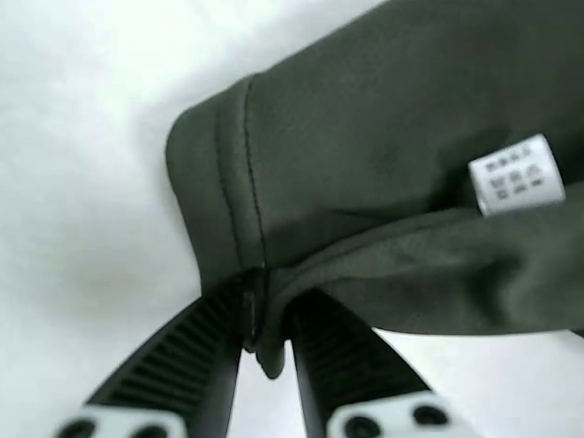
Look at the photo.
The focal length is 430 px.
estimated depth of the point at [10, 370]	0.140 m
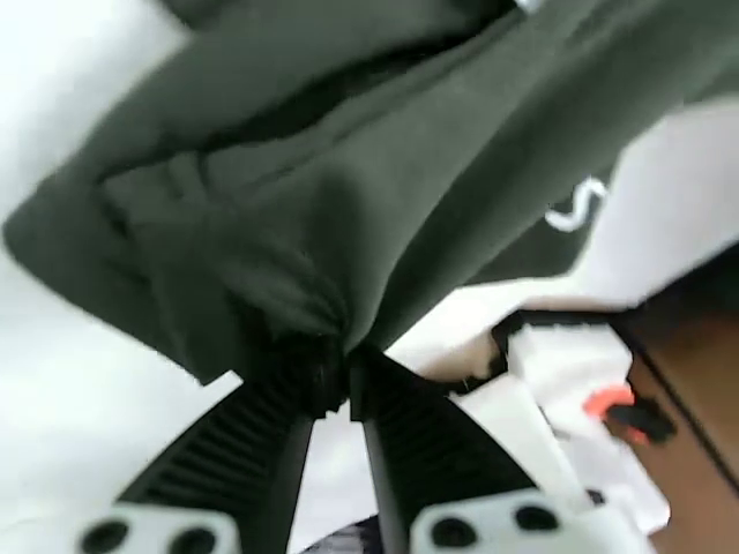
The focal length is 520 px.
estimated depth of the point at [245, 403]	0.104 m
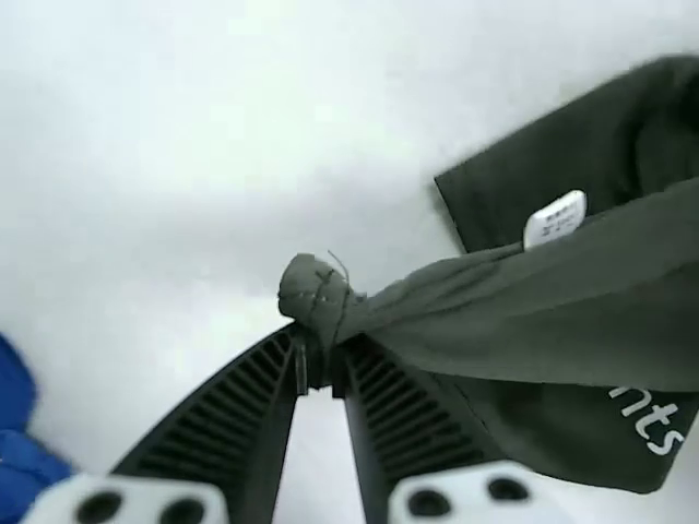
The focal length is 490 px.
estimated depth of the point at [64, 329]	0.244 m
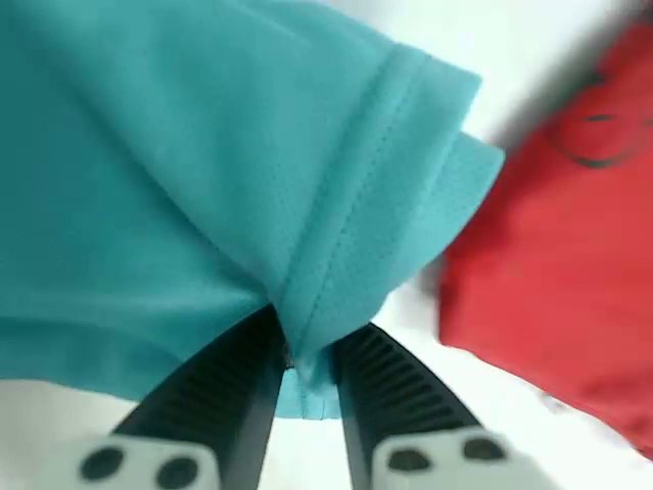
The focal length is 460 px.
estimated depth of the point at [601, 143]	0.140 m
